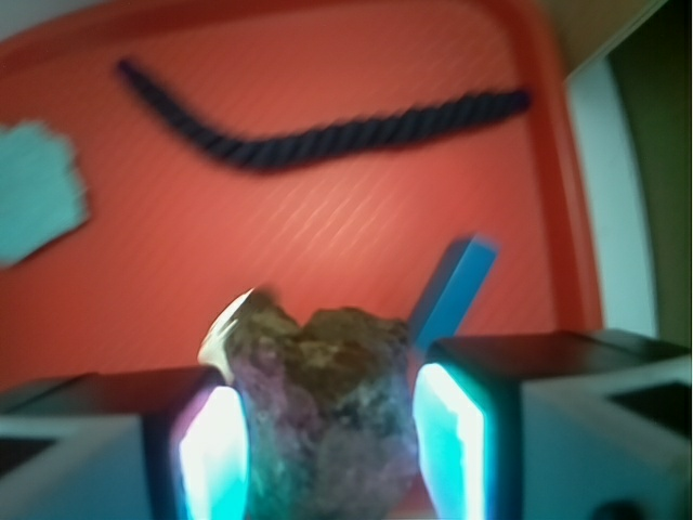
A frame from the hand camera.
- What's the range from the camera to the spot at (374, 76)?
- 0.192 meters, roughly.
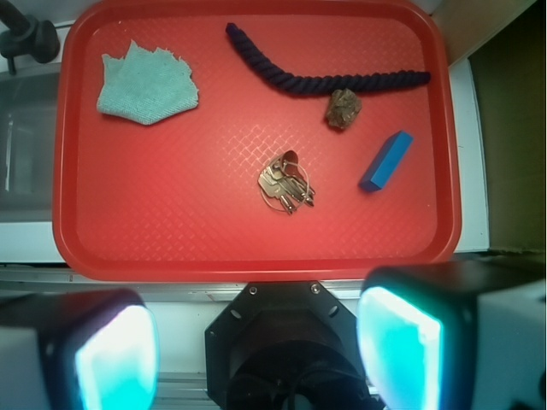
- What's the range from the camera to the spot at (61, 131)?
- 0.287 meters, roughly.
